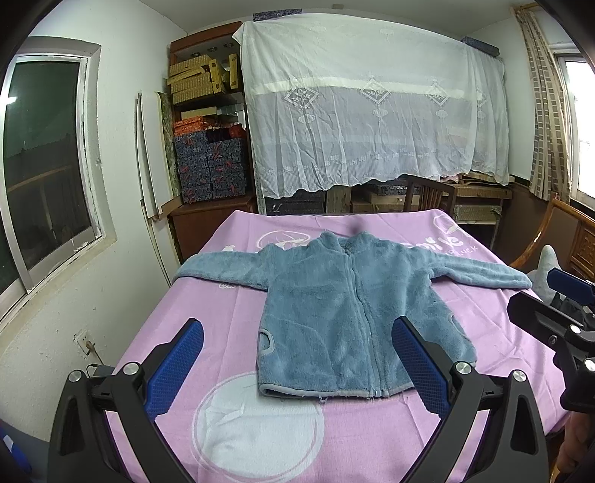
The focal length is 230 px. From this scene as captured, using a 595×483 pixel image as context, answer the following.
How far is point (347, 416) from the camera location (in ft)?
0.687

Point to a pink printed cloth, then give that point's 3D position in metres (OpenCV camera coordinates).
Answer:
(485, 337), at (0.326, 0.160, 0.275)

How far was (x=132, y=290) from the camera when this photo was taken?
42.02 inches

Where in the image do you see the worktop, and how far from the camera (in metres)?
(229,329), 0.360 metres

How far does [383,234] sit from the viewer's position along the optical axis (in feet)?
2.291

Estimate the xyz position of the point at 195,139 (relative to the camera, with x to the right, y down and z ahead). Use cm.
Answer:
(-71.1, -72.0, 140.4)

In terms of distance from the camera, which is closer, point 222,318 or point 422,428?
point 422,428

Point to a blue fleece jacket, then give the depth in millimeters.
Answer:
(353, 314), 358 millimeters

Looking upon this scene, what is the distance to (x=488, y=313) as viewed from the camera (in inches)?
12.79

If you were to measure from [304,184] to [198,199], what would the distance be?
0.787m

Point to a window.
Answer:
[45, 160]

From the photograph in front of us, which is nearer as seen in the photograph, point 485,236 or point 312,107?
point 312,107

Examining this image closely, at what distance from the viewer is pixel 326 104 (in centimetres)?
114.2

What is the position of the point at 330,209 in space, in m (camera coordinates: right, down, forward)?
(0.218, -0.214, 1.521)

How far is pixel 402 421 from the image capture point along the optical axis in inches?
7.47

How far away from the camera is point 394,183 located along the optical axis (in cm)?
136.4

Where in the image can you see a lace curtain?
(372, 111)

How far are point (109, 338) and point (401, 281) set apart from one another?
1.283 meters

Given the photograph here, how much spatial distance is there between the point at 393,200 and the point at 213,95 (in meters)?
1.414

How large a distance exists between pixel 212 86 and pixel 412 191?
146.2 centimetres

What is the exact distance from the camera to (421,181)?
1.146 meters

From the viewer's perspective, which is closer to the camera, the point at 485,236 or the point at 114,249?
the point at 114,249
